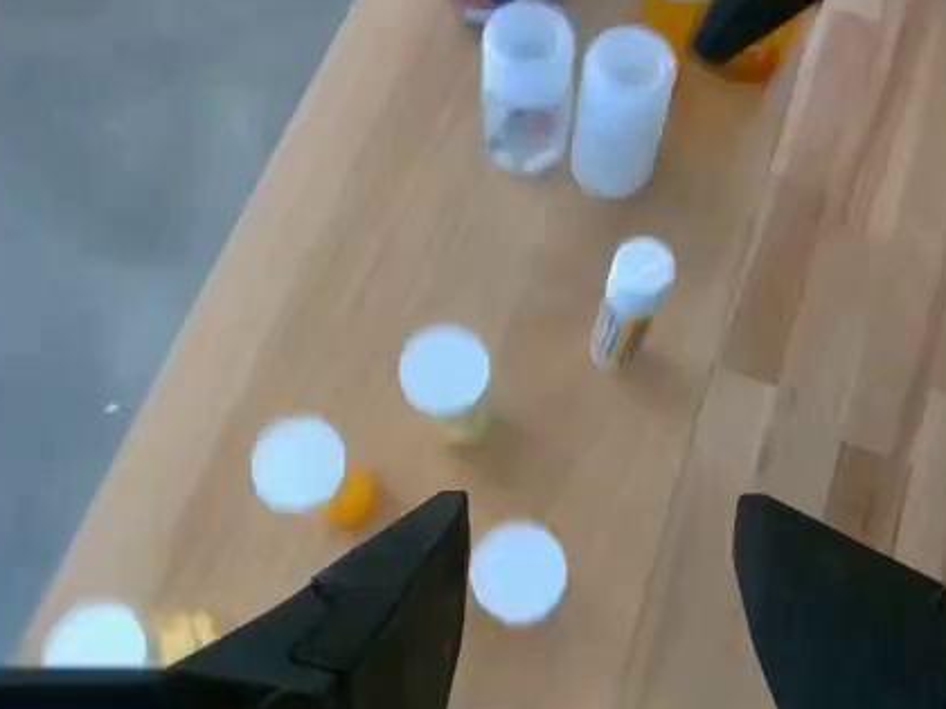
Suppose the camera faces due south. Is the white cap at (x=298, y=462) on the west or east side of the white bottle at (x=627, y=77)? east
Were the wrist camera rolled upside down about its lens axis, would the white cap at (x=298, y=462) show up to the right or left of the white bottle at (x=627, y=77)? right
